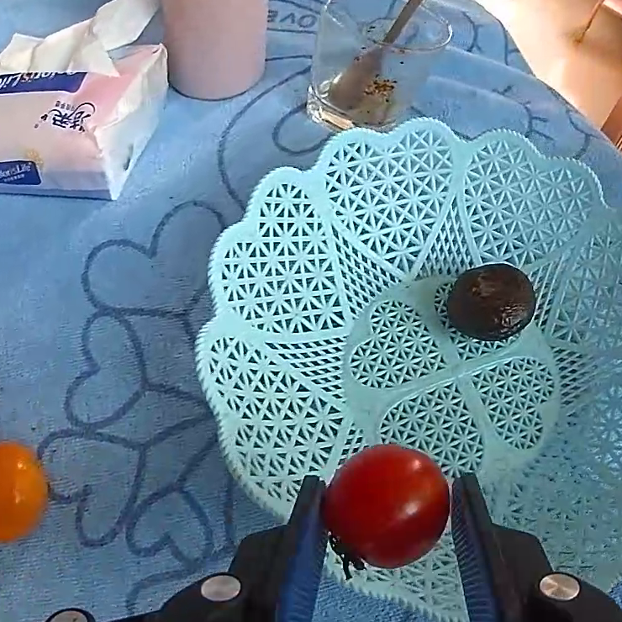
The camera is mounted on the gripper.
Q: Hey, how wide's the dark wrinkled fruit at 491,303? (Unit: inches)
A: 1.6 in
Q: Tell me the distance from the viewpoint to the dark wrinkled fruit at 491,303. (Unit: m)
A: 0.222 m
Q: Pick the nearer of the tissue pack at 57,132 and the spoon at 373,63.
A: the tissue pack
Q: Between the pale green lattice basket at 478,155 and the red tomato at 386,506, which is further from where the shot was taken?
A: the pale green lattice basket
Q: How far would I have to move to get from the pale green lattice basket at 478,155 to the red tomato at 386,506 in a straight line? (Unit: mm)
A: 193 mm
